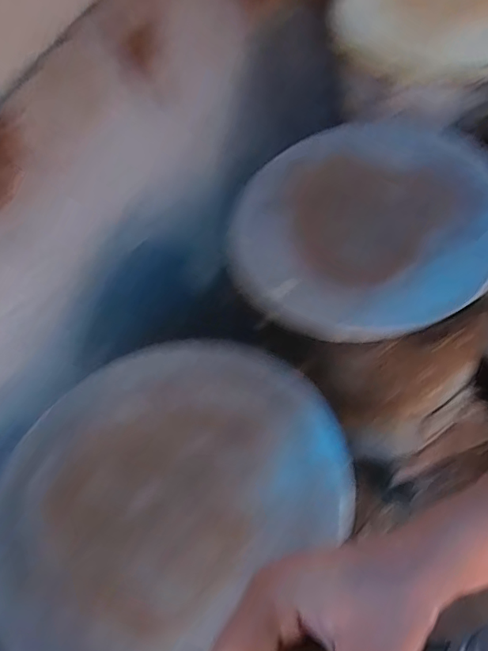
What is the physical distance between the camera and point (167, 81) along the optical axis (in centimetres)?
101.4

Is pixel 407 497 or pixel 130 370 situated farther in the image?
pixel 407 497

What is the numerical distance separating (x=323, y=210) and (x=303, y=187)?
5.6 cm

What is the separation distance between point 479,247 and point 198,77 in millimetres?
684

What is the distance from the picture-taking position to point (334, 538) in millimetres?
466

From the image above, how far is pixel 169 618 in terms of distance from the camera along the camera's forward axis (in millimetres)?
468

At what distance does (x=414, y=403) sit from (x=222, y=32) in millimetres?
806

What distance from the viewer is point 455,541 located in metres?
0.224

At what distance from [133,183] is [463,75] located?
1.988 ft

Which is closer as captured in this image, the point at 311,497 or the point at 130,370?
the point at 311,497

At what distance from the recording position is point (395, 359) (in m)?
0.665

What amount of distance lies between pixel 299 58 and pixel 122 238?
64.3 centimetres

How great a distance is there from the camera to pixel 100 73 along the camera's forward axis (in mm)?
903

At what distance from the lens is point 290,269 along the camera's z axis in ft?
2.207

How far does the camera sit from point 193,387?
1.849 feet

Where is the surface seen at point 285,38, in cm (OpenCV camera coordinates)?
(11.0, -61.8, 120.1)

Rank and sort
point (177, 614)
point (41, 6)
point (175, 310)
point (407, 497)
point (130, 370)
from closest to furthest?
point (177, 614) → point (130, 370) → point (41, 6) → point (175, 310) → point (407, 497)

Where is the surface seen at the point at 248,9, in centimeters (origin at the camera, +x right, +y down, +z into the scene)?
(3.0, -62.0, 111.6)

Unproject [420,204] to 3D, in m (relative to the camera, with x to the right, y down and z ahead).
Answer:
(0.238, -0.157, 0.658)

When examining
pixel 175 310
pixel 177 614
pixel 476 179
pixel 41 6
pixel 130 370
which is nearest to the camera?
pixel 177 614

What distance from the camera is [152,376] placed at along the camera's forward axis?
587mm

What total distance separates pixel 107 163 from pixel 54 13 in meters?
0.204

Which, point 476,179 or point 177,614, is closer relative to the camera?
point 177,614
